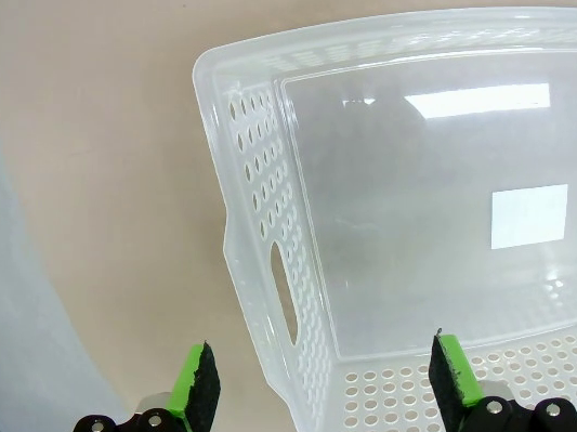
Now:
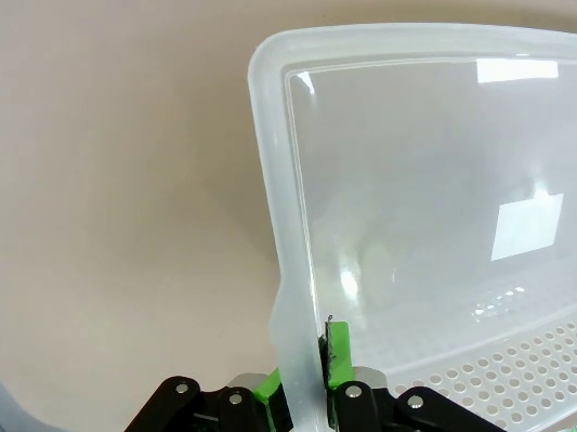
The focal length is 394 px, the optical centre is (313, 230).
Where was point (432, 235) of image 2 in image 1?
out of view
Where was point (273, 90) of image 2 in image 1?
moved
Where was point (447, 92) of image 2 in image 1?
out of view
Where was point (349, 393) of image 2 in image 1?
on the gripper
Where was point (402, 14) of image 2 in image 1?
out of view
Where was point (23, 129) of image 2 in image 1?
out of view
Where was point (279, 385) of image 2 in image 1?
on the gripper
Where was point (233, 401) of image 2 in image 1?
on the gripper
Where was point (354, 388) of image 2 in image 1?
on the gripper
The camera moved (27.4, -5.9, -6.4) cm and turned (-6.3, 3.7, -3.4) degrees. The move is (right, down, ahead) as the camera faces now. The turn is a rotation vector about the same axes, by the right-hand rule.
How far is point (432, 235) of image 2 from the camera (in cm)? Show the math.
Same point in image 1: out of view, so can't triangulate
Estimated depth ≈ 21.6 cm
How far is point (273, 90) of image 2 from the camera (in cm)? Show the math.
Same point in image 1: it moved, so can't triangulate
Estimated depth ≈ 10.2 cm
